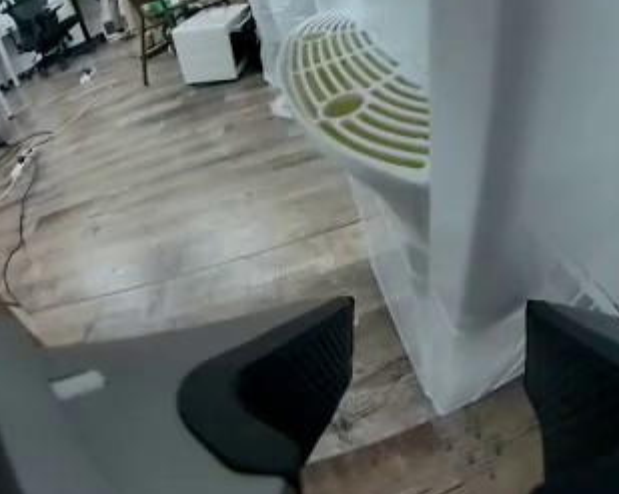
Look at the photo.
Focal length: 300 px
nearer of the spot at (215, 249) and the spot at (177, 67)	The spot at (215, 249)
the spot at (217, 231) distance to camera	74.1 cm
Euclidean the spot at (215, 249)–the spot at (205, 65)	94.1 cm
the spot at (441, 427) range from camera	38.6 cm
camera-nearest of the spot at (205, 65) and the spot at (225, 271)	The spot at (225, 271)
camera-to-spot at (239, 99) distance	114.3 cm
